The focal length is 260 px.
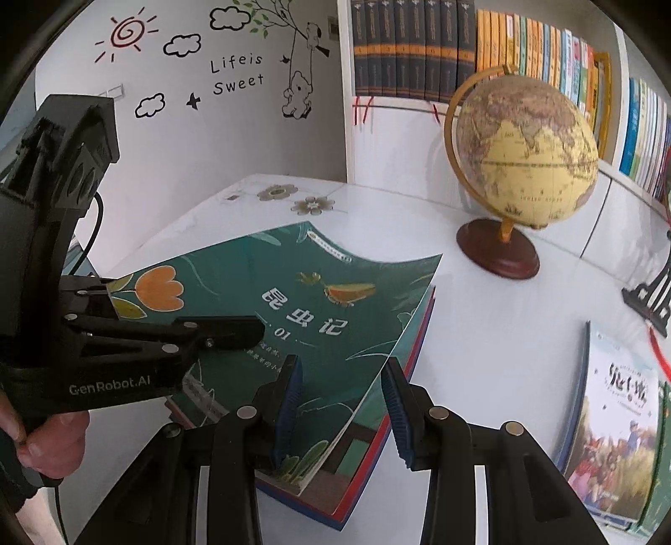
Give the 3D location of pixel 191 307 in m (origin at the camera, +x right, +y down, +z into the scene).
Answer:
(-0.085, 0.006, 0.132)

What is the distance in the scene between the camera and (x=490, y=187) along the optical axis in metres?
0.226

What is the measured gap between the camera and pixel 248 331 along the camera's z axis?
13.5cm

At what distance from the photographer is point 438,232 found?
0.365m

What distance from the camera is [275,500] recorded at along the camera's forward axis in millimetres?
135

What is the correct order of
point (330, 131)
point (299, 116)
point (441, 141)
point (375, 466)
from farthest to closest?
point (330, 131) → point (299, 116) → point (441, 141) → point (375, 466)

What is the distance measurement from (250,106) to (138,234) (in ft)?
3.439

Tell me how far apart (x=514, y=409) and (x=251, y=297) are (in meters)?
0.234

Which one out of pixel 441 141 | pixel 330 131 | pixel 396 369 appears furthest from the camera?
pixel 330 131

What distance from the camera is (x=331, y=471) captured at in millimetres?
127

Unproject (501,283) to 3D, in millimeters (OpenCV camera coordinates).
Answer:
(207, -17, 283)

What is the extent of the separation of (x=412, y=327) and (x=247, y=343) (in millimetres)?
127

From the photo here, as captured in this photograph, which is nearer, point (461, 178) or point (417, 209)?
point (461, 178)

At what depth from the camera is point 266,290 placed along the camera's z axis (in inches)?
6.85

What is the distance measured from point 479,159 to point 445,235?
155 millimetres

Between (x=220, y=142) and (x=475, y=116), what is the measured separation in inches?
60.14

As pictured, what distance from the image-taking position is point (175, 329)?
0.097 meters

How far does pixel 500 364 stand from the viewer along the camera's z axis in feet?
0.678

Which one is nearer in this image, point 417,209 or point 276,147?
point 417,209

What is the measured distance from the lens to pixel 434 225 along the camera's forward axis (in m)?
0.380

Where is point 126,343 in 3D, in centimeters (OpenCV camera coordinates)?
(-8.3, 1.8, 7.5)

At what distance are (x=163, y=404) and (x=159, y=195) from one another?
1327 mm
